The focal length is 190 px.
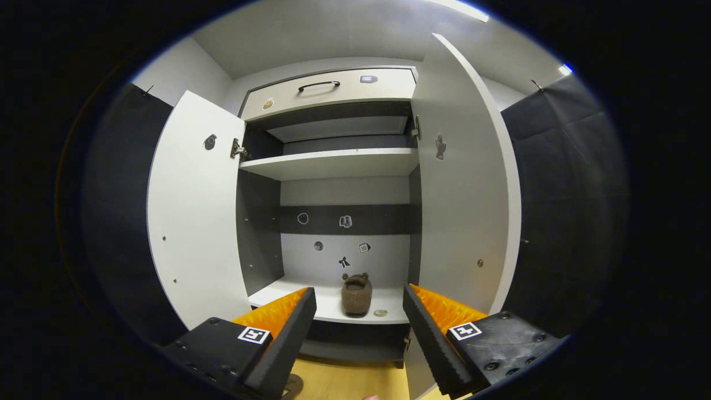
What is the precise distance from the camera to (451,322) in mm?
71

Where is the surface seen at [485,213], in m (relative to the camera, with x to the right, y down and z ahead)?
(0.120, 0.013, 0.139)

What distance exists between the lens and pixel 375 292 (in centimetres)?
53.8

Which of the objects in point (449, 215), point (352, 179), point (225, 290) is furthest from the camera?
point (352, 179)

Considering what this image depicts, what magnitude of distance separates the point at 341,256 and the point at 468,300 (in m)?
0.566

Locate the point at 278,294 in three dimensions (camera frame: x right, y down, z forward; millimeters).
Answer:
(-249, 343, 485)

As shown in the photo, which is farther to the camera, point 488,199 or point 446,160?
point 446,160

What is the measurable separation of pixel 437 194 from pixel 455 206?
2.89 inches

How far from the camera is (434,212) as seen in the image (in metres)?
0.299

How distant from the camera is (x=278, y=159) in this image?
0.421m

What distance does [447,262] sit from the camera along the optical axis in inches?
8.86

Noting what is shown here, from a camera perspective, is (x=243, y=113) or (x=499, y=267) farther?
(x=243, y=113)

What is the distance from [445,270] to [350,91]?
48.5 cm

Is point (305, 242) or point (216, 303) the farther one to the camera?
point (305, 242)

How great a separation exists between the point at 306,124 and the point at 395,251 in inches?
23.07

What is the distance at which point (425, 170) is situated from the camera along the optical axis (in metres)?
0.354

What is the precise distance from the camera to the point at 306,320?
10.3cm

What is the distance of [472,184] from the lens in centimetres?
16.5

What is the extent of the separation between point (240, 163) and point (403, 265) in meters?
0.660

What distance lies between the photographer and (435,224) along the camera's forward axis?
29.1cm

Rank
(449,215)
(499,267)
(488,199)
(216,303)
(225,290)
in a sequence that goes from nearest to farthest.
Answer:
(499,267)
(488,199)
(449,215)
(216,303)
(225,290)

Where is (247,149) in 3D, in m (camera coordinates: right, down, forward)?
(-0.315, -0.172, 0.456)

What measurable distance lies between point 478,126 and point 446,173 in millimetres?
112
